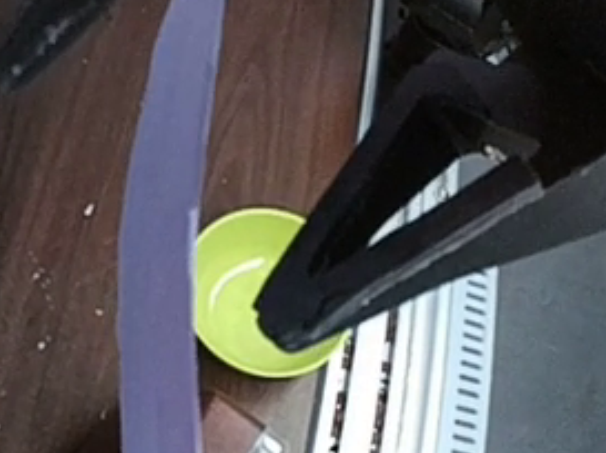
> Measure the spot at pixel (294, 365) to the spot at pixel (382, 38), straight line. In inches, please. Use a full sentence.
The estimated distance from the spot at pixel (382, 38) to the spot at pixel (294, 365) is 13 in.
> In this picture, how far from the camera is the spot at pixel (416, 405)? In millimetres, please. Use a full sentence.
From where the picture was taken, the spot at pixel (416, 405) is about 516 mm away.
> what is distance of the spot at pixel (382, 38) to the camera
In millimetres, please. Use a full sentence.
In camera coordinates, the spot at pixel (382, 38) has a depth of 668 mm.
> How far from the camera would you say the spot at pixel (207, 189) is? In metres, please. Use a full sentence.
The distance from the camera to the spot at pixel (207, 189) is 0.55 m.
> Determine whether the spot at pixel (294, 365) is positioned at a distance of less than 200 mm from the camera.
No.
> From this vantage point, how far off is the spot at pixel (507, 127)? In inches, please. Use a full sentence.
The range from the camera to the spot at pixel (507, 127) is 5 in.
